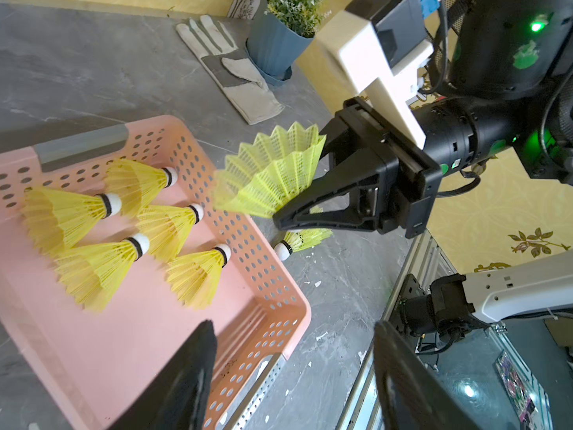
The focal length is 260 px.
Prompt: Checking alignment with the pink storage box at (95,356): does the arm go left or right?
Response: Left!

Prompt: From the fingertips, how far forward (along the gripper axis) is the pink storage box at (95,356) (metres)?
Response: Roughly 0.094 metres.

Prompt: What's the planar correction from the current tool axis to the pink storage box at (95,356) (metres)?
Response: 0.187 metres to the left, 0.163 metres down.

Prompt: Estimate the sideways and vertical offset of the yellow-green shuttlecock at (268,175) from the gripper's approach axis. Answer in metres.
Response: 0.012 metres to the left, 0.025 metres up.

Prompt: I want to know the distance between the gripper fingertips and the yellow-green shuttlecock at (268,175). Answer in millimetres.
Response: roughly 80 millimetres

